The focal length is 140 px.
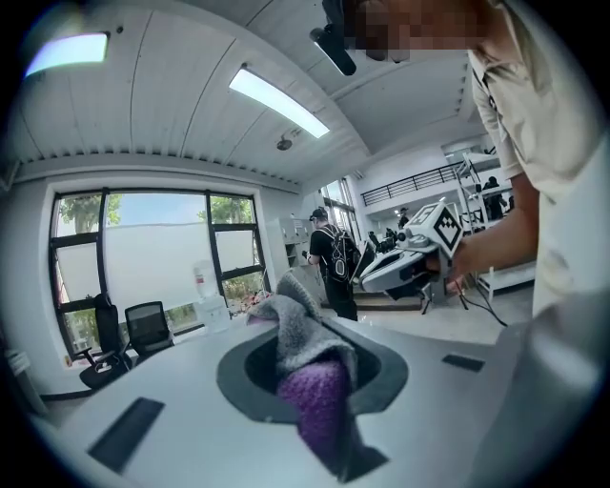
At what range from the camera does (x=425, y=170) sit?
18.456 feet

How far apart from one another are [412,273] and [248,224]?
2.95m

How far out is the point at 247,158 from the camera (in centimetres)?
215.6

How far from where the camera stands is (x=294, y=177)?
3.20 meters

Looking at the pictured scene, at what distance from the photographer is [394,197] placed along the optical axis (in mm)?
7001

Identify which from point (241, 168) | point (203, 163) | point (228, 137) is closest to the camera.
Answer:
point (228, 137)

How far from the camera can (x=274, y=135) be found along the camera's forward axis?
71.00 inches

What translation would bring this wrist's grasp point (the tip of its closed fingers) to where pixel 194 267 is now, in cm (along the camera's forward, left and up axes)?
(141.4, 140.7, -21.2)

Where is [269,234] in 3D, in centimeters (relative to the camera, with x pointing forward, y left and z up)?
(266.5, 71.1, 21.3)

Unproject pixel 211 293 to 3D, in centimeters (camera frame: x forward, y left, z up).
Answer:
(160.3, 123.1, -60.5)

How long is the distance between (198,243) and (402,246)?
267.8cm

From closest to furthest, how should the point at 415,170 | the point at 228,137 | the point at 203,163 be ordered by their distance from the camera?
the point at 228,137
the point at 203,163
the point at 415,170

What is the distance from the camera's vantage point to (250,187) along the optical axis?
2606mm

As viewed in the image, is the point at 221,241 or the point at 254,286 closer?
the point at 221,241

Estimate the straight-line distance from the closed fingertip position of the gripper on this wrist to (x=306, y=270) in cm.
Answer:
256.9

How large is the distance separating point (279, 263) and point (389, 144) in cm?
305.2

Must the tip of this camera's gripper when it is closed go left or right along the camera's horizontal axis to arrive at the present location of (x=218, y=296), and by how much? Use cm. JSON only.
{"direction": "left", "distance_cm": 113.4}

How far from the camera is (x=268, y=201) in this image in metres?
2.91

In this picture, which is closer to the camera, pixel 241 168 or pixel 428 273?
pixel 428 273

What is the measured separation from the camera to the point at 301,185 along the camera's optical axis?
3.58 meters

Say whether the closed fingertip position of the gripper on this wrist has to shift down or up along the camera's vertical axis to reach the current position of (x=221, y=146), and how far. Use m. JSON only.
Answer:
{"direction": "up", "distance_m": 1.539}

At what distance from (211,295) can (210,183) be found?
1812mm

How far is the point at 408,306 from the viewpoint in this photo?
181.4 cm

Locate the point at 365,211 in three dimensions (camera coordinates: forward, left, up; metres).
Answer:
(8.171, -3.539, 2.119)

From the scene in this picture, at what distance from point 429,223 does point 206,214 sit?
283.3cm

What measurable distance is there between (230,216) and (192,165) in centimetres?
112.9

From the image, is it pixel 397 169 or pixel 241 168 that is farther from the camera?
pixel 397 169
